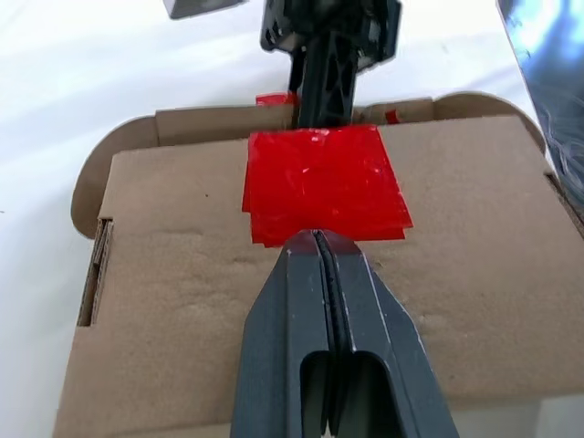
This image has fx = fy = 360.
For the point at (283, 157) and the point at (192, 393), which is farther from the camera?
the point at (283, 157)

Which is at a greater distance from the camera, the point at (339, 241) or the point at (338, 283)?
the point at (339, 241)

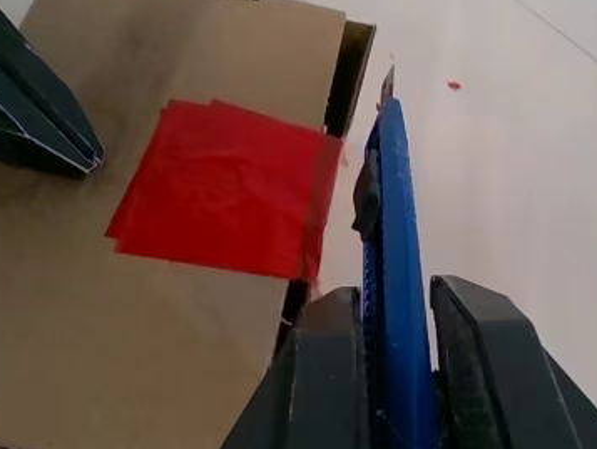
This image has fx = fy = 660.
For the point at (56, 168) and the point at (507, 151), which is farther from the camera?
the point at (507, 151)

Which is at a greater distance from the camera, the point at (134, 287) or the point at (540, 52)?
the point at (540, 52)

